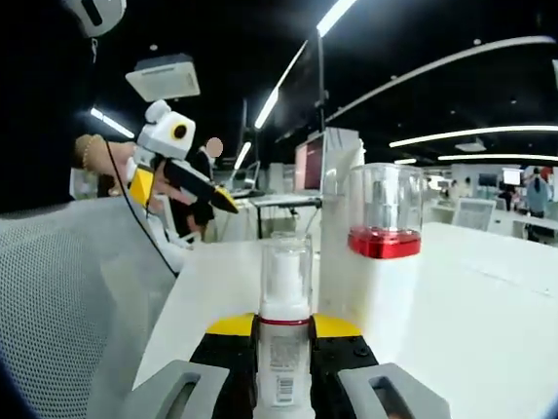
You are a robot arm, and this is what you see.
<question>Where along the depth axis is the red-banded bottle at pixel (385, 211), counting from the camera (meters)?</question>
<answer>0.099 m</answer>
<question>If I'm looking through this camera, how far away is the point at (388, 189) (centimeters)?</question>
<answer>9.9 cm</answer>
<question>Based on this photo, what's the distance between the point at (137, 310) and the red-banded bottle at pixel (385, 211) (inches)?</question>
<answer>12.4 in</answer>
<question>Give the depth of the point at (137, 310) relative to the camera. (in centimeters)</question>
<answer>21.6 cm</answer>
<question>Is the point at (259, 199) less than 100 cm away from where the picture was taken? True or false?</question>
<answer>True</answer>
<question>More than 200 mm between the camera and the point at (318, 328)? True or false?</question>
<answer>False</answer>
